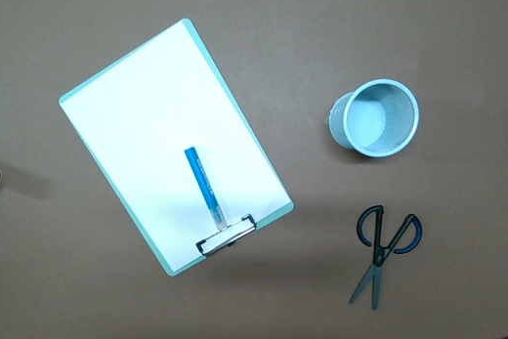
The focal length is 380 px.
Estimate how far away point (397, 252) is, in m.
0.571
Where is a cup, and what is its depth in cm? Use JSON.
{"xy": [372, 120], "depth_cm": 53.4}
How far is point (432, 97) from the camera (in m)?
0.530
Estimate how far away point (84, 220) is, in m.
0.573
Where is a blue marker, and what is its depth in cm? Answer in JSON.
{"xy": [191, 154], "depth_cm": 53.6}
